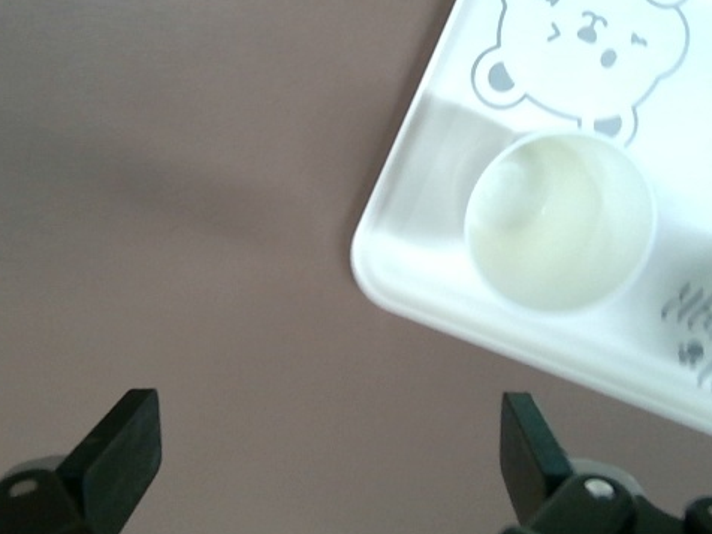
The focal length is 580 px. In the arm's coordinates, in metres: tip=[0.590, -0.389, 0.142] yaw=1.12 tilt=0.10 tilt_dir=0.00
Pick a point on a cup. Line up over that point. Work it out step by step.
Cup: pixel (560, 219)
Spot straight below the gripper: (335, 269)
Offset right in the picture ≈ 0.119 m
Offset up in the picture ≈ 0.027 m
Picture right, in the arm's axes = (cos(yaw), sin(yaw)) = (cos(1.12), sin(1.12)) = (0.436, 0.900)
Picture up, in the arm's axes = (-sin(yaw), cos(yaw)) = (-0.900, 0.436)
Move = offset right × picture right + offset up × picture up = 0.119 × (0.436, 0.900) + 0.027 × (-0.900, 0.436) = (0.028, 0.119) m
Target = tip + move = (0.590, -0.389) + (0.028, 0.119) = (0.618, -0.270) m
Distance to move = √(0.028² + 0.119²) = 0.122 m
Lined up already (within 0.02 m)? 0.122 ≥ 0.02, so no
